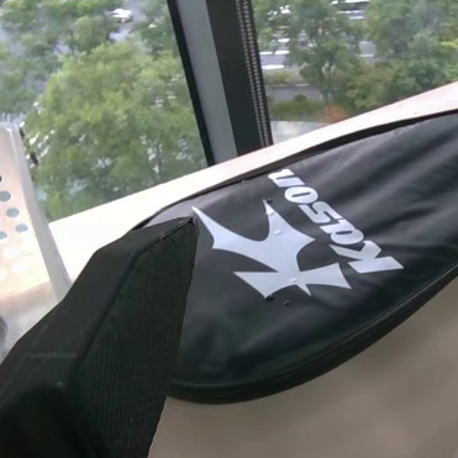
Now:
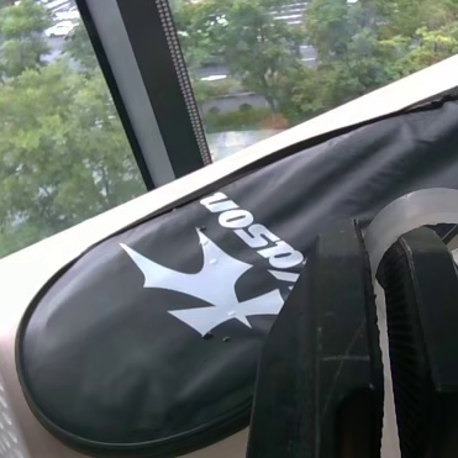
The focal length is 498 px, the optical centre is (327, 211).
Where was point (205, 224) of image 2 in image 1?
[272, 196]
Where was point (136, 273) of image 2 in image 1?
[206, 235]
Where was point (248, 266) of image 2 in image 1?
[311, 239]
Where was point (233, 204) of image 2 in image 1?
[300, 181]
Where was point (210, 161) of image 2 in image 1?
[271, 142]
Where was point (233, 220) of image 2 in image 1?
[299, 195]
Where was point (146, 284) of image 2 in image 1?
[214, 246]
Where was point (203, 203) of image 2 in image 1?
[270, 177]
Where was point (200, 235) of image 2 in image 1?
[267, 206]
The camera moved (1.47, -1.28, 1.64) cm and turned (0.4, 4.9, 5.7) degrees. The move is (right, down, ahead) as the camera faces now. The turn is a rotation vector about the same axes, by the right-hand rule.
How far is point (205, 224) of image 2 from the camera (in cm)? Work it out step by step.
Match in image 1: (272, 196)
Lens distortion: small
Corrected for the turn = (272, 196) rotated by (-0.4, -4.9, -5.7) degrees = (227, 207)
Shift in x = 227 - 205 = 22 px
Pixels from centre = 227 - 327 = -100 px
Depth = (focal length × move right - pixels from centre × move ahead) / shift = (498 × 1.47 - (-100) × 1.64) / 22 = (732.06 - (-164)) / 22 = 896.06 / 22 = 40.7 cm
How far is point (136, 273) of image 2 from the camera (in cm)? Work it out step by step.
Match in image 1: (206, 235)
Lens distortion: small
Corrected for the turn = (206, 235) rotated by (-0.4, -4.9, -5.7) degrees = (163, 253)
Shift in x = 163 - 136 = 27 px
Pixels from centre = 163 - 327 = -164 px
Depth = (focal length × move right - pixels from centre × move ahead) / shift = (498 × 1.47 - (-164) × 1.64) / 27 = (732.06 - (-268.96)) / 27 = 1001.02 / 27 = 37.1 cm
